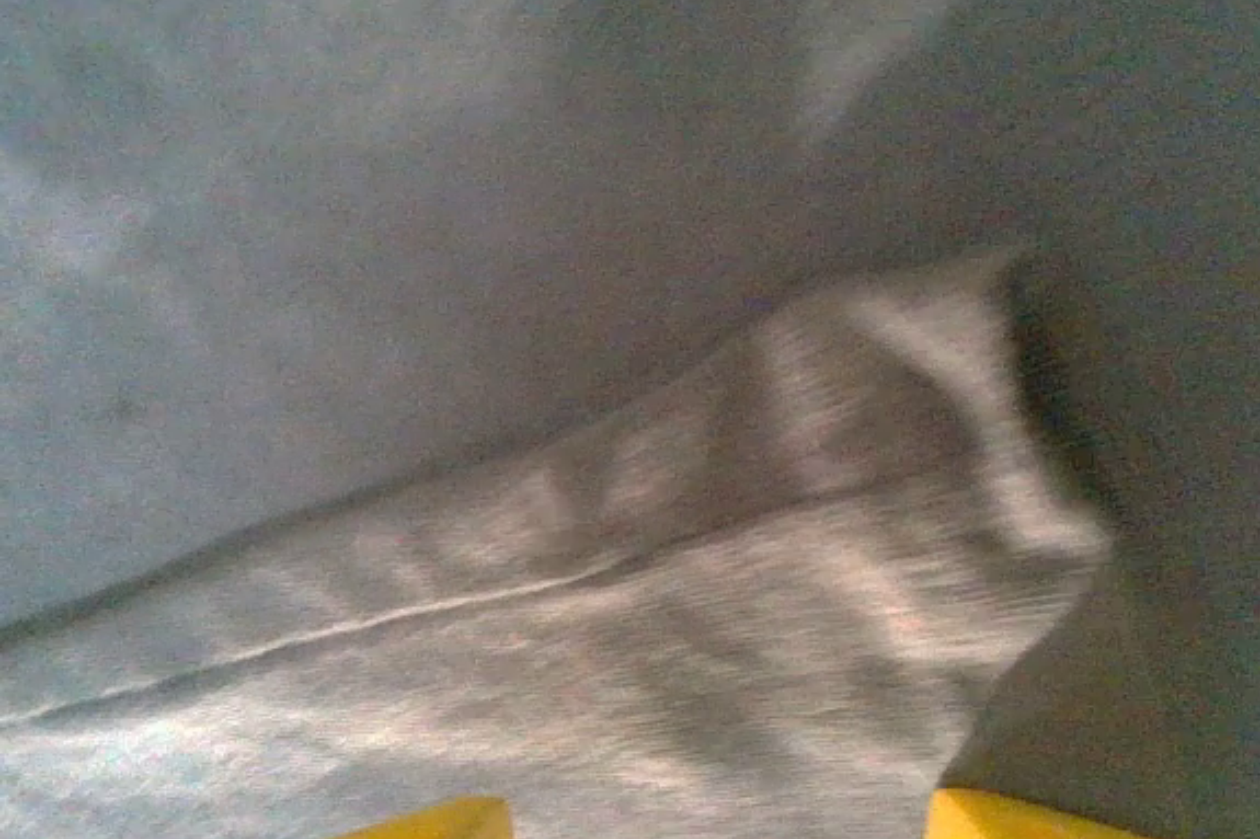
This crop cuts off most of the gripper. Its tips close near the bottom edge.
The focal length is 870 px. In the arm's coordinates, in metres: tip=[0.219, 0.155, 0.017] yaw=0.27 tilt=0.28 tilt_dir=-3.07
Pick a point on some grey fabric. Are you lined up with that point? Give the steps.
Grey fabric: pixel (713, 627)
Going straight down, the gripper lands at: (742, 774)
Gap right in the picture ≈ -0.004 m
Gap up in the picture ≈ 0.021 m
Picture right, in the arm's axes = (cos(yaw), sin(yaw)) = (cos(0.27), sin(0.27)) = (0.964, 0.267)
Picture up, in the arm's axes = (-sin(yaw), cos(yaw)) = (-0.267, 0.964)
Move = gap right × picture right + gap up × picture up = -0.004 × (0.964, 0.267) + 0.021 × (-0.267, 0.964) = (-0.009, 0.019) m
Goal = tip + move = (0.219, 0.155) + (-0.009, 0.019) = (0.210, 0.174) m
Length of the move = √((-0.009)² + 0.019²) = 0.021 m
Lined up (within 0.02 m)? 0.021 ≥ 0.02, so no
